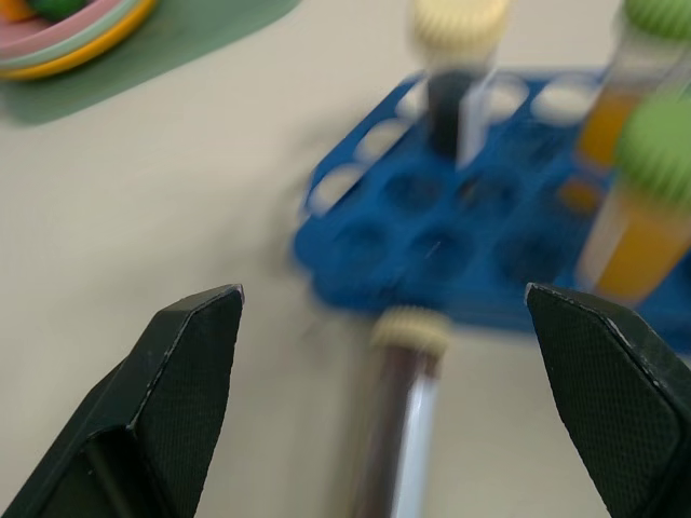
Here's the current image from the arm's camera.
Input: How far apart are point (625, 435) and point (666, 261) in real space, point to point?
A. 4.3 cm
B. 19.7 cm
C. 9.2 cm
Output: C
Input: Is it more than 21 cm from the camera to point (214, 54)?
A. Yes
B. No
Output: A
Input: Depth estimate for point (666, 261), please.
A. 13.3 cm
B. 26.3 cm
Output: A
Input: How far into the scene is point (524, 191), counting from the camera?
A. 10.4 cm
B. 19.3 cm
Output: B
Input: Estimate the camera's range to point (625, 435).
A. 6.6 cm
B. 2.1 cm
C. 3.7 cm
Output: A
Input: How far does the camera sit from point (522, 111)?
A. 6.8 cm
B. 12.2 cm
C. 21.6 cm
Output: C
